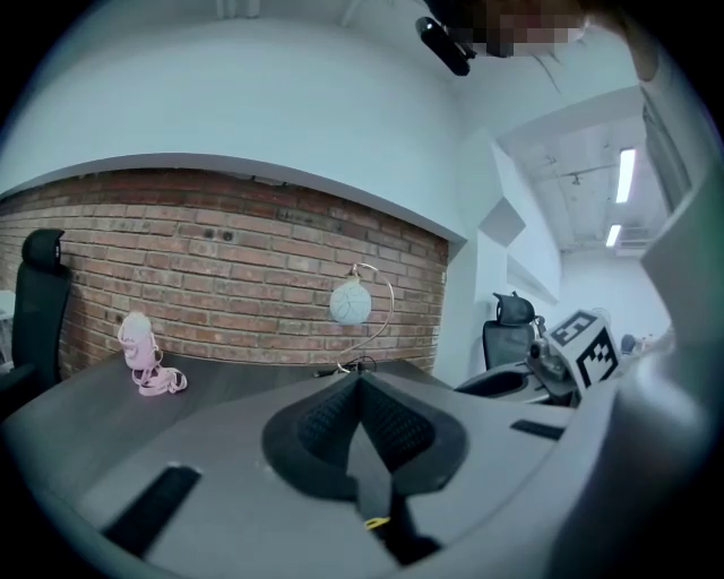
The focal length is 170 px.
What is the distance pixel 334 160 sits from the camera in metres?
0.503

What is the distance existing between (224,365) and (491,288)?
1301 millimetres

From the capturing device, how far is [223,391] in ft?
1.120

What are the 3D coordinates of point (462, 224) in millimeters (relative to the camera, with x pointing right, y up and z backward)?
(540, 349, -808)

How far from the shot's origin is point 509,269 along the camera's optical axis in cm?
130.5

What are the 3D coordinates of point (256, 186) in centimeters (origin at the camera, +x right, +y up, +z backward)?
(-39.3, 38.7, -52.2)

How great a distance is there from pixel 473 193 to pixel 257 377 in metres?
1.309

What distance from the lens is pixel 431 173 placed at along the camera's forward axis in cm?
70.4

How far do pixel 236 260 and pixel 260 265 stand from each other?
86 millimetres

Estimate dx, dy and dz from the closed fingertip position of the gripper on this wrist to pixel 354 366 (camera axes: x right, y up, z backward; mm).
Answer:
(-34, -237, -493)

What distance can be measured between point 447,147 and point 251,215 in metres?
1.093

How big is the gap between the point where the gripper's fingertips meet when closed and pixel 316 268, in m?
0.572

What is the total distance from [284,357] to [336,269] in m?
0.397

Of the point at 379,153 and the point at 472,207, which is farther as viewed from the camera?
the point at 472,207

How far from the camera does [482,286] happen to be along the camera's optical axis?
2.624ft

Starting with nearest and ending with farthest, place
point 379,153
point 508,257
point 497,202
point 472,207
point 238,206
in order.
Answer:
point 238,206
point 379,153
point 497,202
point 472,207
point 508,257

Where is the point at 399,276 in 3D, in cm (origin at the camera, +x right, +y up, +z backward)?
(18.3, 6.1, -80.2)

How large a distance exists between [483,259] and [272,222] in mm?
1022

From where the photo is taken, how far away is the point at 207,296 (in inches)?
18.54

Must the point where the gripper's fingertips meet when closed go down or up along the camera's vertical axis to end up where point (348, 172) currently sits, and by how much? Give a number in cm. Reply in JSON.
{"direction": "up", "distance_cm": 46.3}

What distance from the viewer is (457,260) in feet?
2.910

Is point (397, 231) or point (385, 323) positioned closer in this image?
point (385, 323)

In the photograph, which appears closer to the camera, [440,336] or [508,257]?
[440,336]

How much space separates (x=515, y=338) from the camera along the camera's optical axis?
696 millimetres

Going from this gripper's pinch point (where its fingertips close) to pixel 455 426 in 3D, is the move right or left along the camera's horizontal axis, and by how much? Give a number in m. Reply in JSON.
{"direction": "right", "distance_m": 0.023}

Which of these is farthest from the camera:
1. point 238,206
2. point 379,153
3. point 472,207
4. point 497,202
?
point 472,207

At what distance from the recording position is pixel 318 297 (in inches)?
25.27
